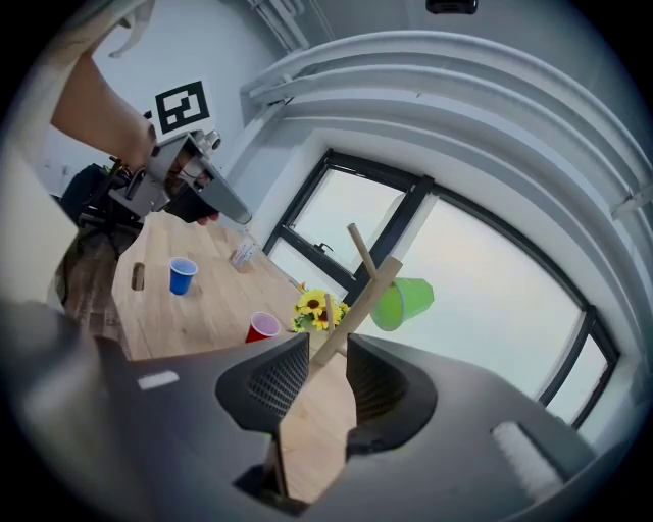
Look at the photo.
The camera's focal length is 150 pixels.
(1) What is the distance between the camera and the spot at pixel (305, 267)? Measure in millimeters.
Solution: 1235
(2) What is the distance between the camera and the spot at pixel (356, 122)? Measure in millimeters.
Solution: 889
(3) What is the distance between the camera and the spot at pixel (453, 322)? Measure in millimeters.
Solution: 737
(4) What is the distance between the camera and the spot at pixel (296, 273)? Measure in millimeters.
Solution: 1271
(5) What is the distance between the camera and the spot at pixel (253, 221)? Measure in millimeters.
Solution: 1099
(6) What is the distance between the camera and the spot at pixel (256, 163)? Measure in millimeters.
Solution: 1353
